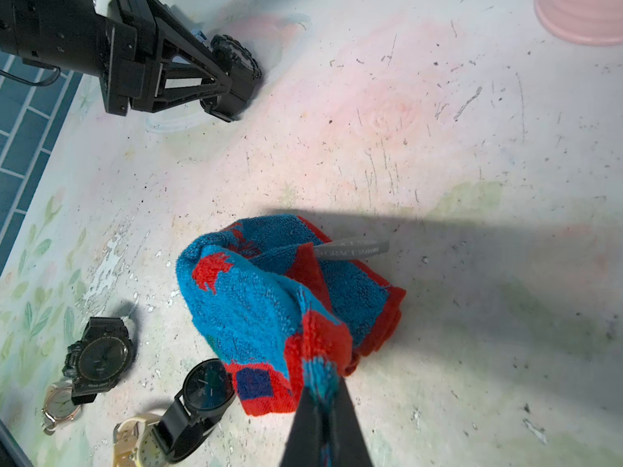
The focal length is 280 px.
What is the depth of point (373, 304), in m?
0.187
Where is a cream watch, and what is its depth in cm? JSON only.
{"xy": [59, 410], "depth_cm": 29.9}
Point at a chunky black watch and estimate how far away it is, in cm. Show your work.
Location: (100, 355)
Endpoints: (73, 343), (118, 377)
Size in the image = sqrt((118 - 73)^2 + (377 - 343)^2) = 56 px
Actual size: about 5.2 cm
Distance = focal length * actual size / size in the image = 280 * 5.2 / 56 = 26.0 cm
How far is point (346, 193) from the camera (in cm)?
23.3
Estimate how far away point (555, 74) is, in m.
0.188
